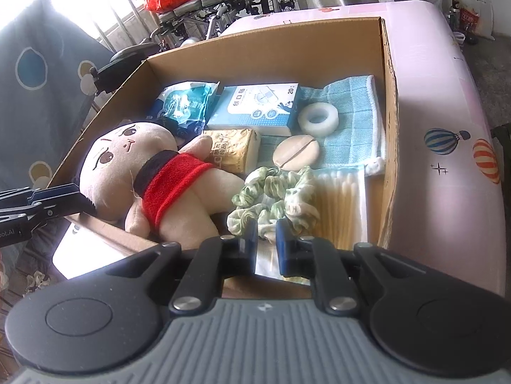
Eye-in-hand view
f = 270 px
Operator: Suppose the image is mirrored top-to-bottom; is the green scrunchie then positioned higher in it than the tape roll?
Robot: yes
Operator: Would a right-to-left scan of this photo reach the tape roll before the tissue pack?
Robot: yes
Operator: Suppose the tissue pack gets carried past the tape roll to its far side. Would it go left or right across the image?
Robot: right
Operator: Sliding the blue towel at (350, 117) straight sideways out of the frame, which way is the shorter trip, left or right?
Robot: right
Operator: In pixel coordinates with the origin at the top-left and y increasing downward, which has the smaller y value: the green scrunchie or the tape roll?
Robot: the tape roll
